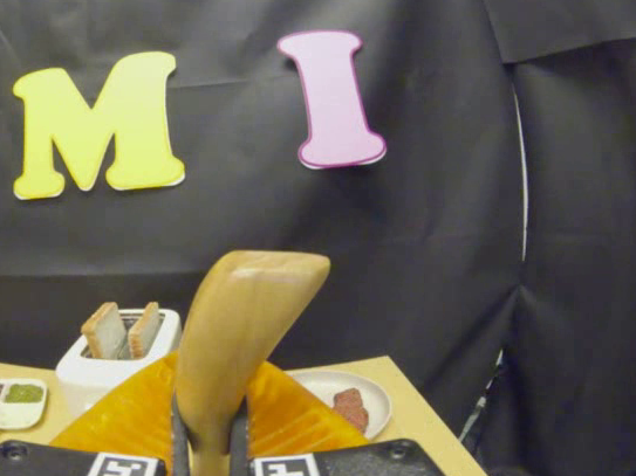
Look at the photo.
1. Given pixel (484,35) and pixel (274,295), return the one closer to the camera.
Pixel (274,295).
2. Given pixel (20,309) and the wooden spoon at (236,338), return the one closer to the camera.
The wooden spoon at (236,338).
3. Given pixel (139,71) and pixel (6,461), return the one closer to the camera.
Pixel (6,461).
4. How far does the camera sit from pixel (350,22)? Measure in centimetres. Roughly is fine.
67 centimeters.
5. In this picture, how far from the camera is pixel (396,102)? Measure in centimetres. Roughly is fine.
71 centimeters.
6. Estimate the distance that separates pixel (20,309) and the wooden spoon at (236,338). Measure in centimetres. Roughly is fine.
76 centimeters.
